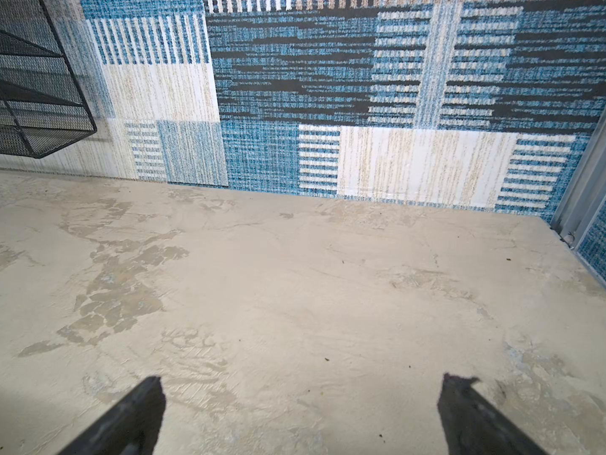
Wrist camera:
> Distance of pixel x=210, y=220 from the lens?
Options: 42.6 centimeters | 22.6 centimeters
42.6 centimeters
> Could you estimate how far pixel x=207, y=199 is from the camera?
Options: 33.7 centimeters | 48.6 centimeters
48.6 centimeters
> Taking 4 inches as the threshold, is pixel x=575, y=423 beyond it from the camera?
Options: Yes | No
Yes
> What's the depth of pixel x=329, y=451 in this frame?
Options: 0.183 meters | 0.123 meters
0.183 meters
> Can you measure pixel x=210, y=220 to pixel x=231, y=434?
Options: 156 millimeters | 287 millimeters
287 millimeters
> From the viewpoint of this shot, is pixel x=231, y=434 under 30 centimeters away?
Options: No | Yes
Yes
